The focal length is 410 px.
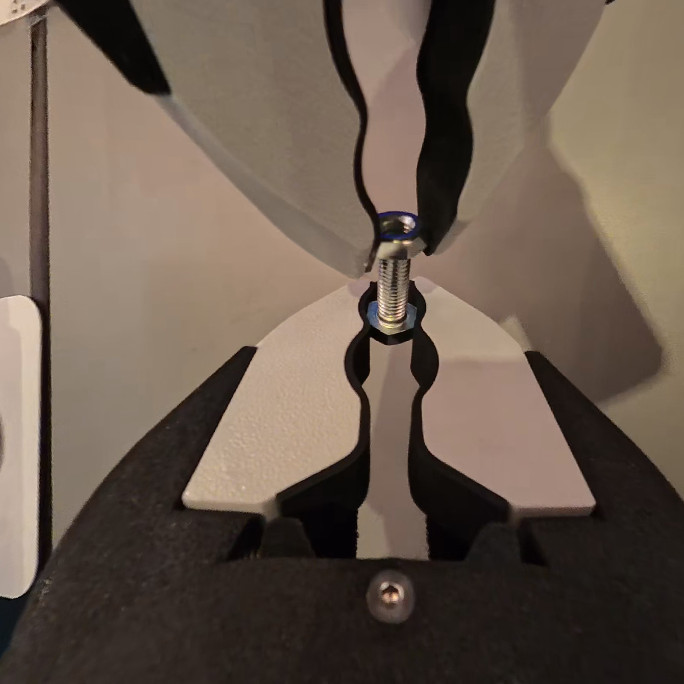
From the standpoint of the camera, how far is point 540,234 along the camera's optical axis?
0.182m

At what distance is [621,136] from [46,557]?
1.505ft

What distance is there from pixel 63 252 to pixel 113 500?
0.340 m

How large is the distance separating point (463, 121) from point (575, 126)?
0.155 metres

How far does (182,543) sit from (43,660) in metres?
0.016

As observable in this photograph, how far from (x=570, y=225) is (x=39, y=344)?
38.1 centimetres

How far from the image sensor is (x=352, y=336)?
100 millimetres

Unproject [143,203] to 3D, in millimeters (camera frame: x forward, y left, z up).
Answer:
(305, 137, 100)

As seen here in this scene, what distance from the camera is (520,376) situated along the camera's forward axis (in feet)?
0.279

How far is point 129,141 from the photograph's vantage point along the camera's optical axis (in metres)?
0.312

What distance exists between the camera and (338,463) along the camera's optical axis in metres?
0.072

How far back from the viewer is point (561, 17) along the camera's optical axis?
54 millimetres

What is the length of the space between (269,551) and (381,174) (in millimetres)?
203

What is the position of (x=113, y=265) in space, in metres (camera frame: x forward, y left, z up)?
(0.319, 0.161, 0.058)

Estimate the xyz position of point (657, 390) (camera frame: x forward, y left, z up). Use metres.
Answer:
(0.161, -0.136, -0.020)

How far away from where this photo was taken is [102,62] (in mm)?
327

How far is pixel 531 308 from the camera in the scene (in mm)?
185

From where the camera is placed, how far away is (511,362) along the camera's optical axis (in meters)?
0.089
